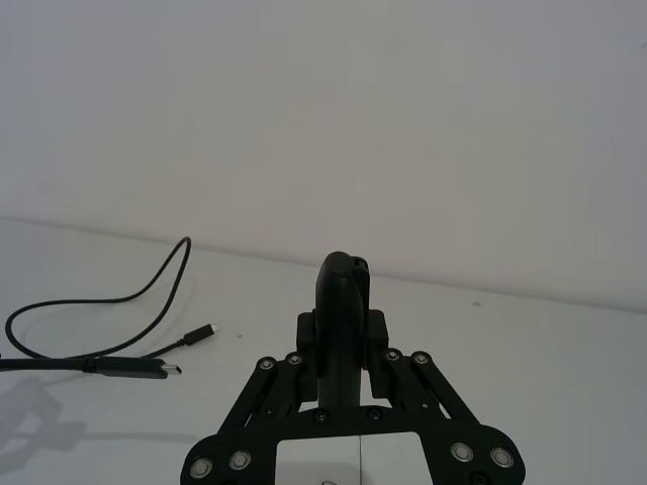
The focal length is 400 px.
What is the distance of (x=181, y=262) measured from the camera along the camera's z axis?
0.543 meters

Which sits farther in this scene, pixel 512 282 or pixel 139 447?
pixel 512 282

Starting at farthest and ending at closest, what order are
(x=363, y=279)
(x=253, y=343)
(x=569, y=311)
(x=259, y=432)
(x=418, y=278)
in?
1. (x=418, y=278)
2. (x=569, y=311)
3. (x=253, y=343)
4. (x=363, y=279)
5. (x=259, y=432)

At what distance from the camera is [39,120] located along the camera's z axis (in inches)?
22.78

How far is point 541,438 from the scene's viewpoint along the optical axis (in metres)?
0.327

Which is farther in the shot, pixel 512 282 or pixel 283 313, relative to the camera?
pixel 512 282

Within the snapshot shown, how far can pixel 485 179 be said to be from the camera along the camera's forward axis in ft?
1.621

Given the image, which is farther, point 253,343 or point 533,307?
point 533,307

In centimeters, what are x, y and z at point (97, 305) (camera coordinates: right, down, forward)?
(-25.9, 7.2, 44.9)

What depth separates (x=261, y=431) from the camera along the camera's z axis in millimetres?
110

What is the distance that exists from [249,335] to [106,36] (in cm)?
42.7

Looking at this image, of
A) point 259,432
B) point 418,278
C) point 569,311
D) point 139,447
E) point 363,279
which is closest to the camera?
point 259,432

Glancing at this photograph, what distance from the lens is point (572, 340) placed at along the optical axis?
17.04 inches

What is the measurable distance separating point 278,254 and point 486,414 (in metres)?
0.359

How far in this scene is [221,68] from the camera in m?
0.498

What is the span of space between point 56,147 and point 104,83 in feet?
0.464

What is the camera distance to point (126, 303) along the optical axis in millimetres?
456

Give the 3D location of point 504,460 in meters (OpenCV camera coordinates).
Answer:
(0.046, 0.056, 0.101)

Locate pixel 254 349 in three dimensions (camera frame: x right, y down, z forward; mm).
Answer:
(-71, 106, 396)

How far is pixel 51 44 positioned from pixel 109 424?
50.1 cm

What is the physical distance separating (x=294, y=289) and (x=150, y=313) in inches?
6.65

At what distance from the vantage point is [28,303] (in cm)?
44.4

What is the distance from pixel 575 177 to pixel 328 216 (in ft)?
1.020
